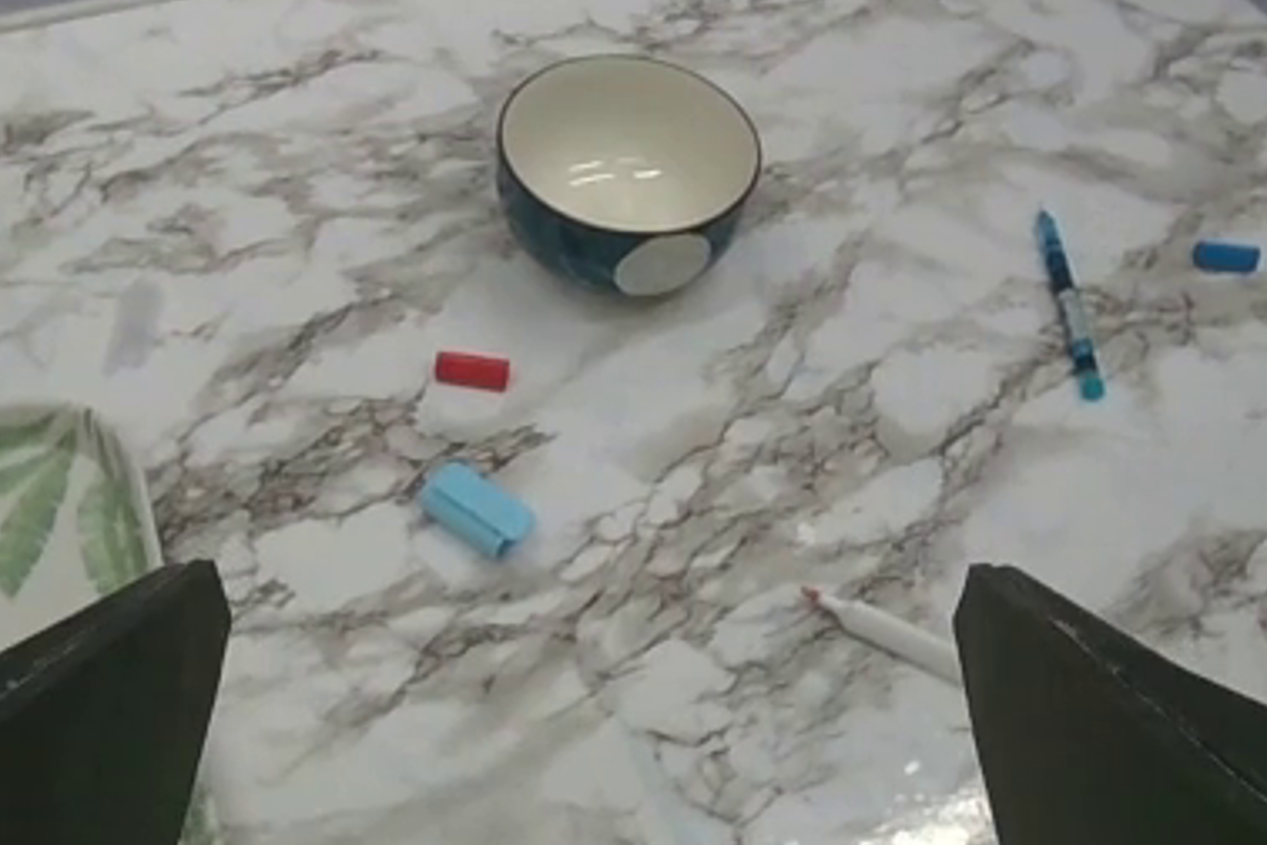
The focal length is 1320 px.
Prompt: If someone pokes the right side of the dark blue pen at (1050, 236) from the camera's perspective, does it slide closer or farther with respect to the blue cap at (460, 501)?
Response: closer

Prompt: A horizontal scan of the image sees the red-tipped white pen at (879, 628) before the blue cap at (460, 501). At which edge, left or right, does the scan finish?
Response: left

